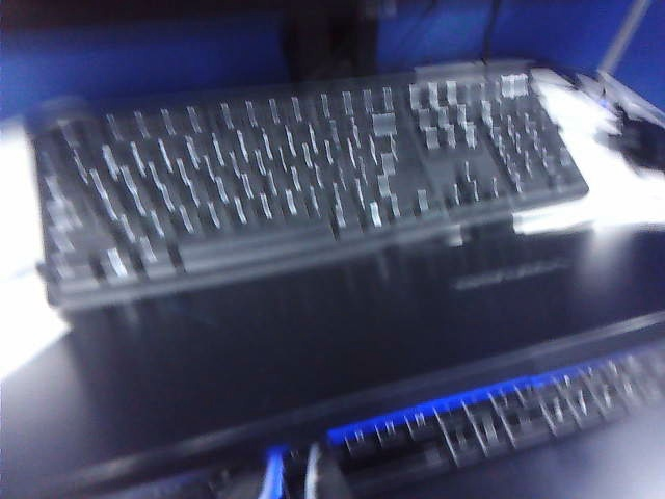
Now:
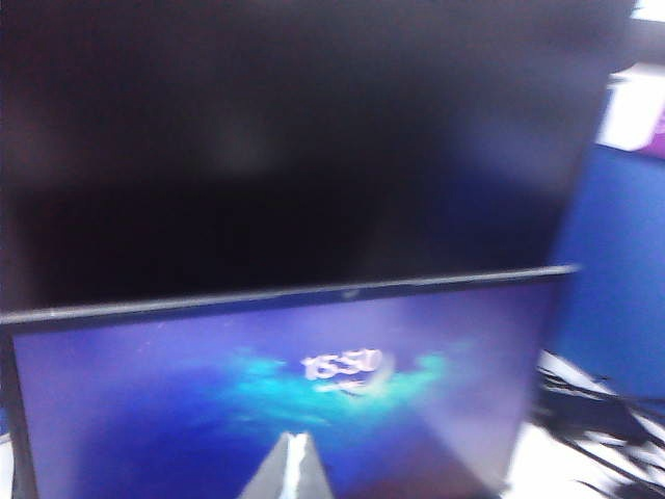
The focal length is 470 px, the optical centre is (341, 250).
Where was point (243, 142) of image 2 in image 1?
out of view
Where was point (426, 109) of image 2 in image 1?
out of view
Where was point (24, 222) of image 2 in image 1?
out of view
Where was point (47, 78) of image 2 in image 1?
out of view
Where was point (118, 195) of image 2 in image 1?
out of view
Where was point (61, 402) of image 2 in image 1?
out of view
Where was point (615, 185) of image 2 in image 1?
out of view
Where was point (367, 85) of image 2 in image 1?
out of view
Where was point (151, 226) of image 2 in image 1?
out of view
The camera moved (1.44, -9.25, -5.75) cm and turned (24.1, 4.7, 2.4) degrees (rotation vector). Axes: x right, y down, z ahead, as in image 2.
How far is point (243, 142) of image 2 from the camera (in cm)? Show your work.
Same point in image 1: out of view, so can't triangulate
Estimated depth ≈ 33.4 cm
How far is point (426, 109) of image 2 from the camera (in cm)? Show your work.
Same point in image 1: out of view, so can't triangulate
Estimated depth ≈ 38.9 cm
